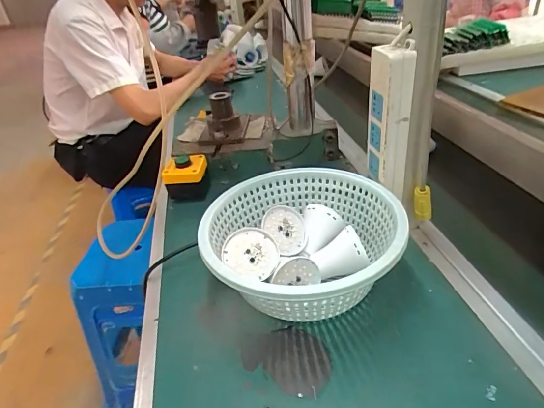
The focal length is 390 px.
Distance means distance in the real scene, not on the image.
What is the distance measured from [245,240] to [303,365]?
15.3 cm

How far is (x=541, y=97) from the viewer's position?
94.5cm

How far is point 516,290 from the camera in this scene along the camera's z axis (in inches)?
21.57

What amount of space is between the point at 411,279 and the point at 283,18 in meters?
0.460

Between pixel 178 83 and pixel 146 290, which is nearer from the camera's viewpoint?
pixel 146 290

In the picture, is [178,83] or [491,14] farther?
[491,14]

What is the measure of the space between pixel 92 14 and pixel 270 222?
95.8 cm

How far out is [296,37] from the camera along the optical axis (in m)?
0.675

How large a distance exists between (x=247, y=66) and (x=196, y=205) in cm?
98.2

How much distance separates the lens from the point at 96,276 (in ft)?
2.994

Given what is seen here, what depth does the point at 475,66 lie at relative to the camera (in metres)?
1.119

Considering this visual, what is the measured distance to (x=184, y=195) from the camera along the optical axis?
70.4cm

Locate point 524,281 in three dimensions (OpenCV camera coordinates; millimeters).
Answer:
(359, 110, 543)

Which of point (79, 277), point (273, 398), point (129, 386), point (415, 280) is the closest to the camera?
point (273, 398)

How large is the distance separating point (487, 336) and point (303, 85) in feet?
1.682

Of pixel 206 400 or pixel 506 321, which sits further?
pixel 506 321

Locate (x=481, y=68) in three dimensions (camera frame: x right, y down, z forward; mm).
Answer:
(611, -396, 1120)

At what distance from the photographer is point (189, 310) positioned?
1.633 ft

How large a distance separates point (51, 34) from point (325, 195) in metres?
1.011

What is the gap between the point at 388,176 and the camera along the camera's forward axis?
512 millimetres

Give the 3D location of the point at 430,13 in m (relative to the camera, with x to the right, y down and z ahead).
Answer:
(0.166, -0.200, 0.403)

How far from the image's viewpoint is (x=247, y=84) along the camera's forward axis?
4.285 feet

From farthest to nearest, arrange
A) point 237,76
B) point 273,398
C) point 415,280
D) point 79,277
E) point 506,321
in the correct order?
point 237,76
point 79,277
point 415,280
point 506,321
point 273,398
